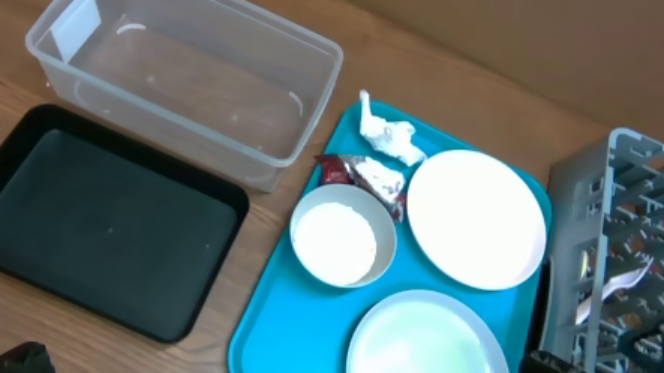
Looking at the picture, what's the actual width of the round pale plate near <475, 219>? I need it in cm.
18.5 centimeters
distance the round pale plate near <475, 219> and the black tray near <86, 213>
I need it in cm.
47.1 centimeters
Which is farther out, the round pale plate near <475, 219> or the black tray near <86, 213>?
The round pale plate
